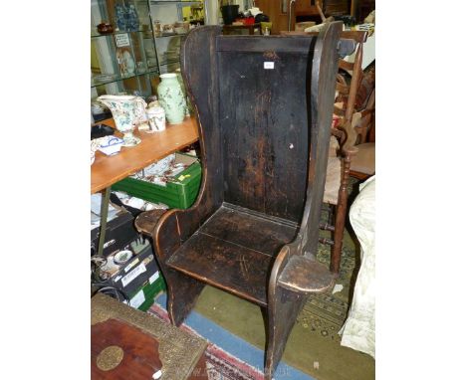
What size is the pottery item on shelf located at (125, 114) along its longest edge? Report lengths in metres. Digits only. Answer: 0.23
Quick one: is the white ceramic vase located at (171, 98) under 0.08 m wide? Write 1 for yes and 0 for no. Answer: 0
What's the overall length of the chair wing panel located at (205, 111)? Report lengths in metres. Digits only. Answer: 0.71
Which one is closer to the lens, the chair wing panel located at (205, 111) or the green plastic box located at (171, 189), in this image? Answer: chair wing panel
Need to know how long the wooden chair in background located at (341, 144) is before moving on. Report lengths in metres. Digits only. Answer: 1.10
